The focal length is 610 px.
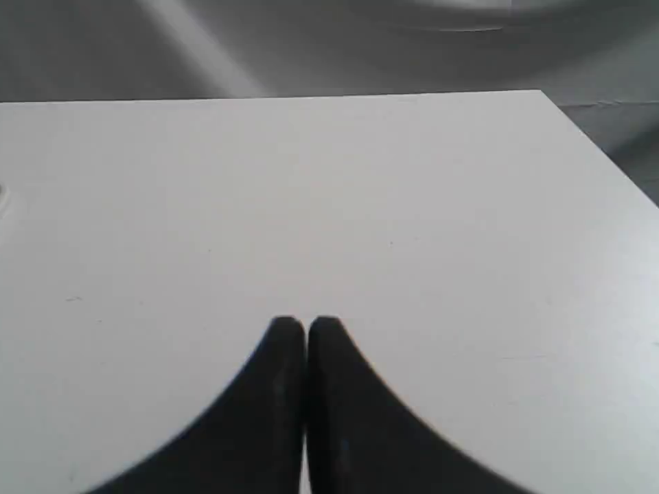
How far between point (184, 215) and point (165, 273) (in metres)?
0.073

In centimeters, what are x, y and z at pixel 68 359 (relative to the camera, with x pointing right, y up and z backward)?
(-14.7, -6.4, -34.4)

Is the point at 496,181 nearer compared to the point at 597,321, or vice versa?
the point at 597,321

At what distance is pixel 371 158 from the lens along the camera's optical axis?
568 millimetres

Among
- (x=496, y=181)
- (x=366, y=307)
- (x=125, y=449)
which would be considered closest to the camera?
(x=125, y=449)

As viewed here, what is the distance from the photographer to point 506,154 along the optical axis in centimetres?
59.4

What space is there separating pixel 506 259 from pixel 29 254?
34.0 centimetres

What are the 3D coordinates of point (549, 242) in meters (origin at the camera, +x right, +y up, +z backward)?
(0.168, 0.004, -0.480)

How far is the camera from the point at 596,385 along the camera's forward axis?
0.363m

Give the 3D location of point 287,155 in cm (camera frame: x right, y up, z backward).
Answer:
(-3.9, 8.5, -56.6)

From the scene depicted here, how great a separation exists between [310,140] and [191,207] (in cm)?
16.0

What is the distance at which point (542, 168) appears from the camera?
57.6 cm

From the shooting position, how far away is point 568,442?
328mm

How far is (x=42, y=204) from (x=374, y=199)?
265 millimetres

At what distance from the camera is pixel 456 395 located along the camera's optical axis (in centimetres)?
34.7

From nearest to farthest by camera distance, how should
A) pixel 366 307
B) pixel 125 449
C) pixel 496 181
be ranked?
pixel 125 449
pixel 366 307
pixel 496 181

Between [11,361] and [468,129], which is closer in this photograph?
[11,361]

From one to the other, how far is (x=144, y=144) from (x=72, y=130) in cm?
7.6

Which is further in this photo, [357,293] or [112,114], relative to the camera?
[112,114]

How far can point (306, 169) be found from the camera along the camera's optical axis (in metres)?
0.547

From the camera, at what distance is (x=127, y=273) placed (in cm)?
41.0

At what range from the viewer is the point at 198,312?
385 millimetres

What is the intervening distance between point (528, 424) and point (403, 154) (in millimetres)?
309
